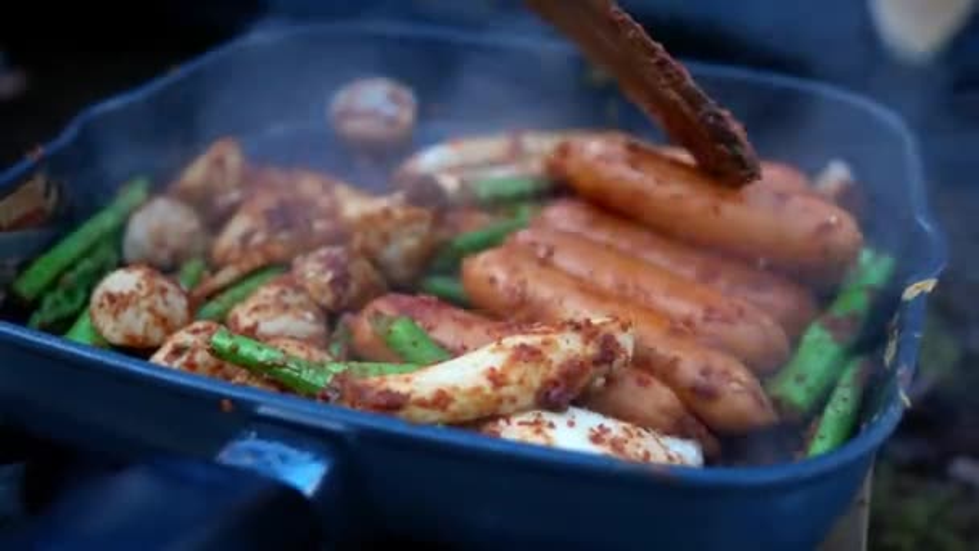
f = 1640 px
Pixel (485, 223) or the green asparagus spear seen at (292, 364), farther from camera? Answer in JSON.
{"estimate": "pixel (485, 223)"}
